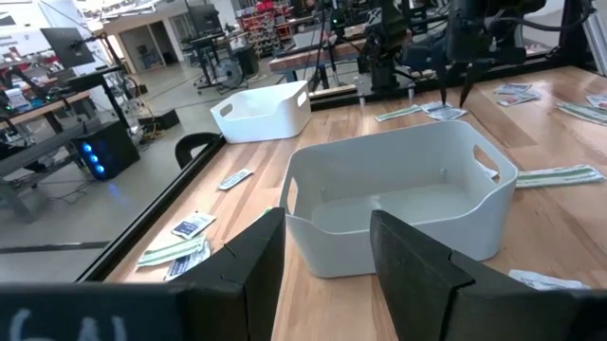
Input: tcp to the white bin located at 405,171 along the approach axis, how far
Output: 252 mm
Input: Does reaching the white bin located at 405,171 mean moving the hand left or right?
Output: right
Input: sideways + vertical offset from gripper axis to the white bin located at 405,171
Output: 108 mm right / 69 mm down
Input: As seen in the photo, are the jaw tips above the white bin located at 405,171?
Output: no
